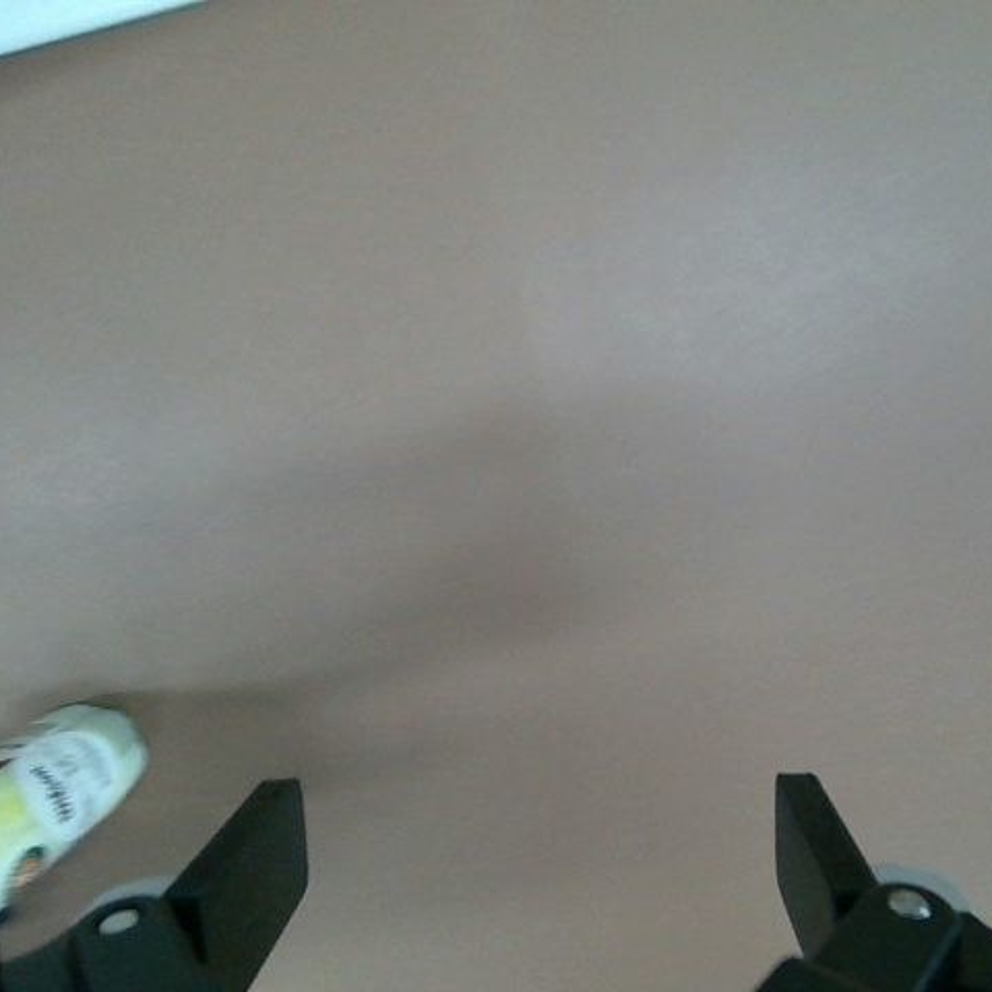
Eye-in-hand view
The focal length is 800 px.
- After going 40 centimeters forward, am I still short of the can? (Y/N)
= N.
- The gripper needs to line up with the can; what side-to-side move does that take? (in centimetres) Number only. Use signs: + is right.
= -29.0
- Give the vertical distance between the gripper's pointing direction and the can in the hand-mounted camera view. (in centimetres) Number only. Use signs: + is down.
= +13.8
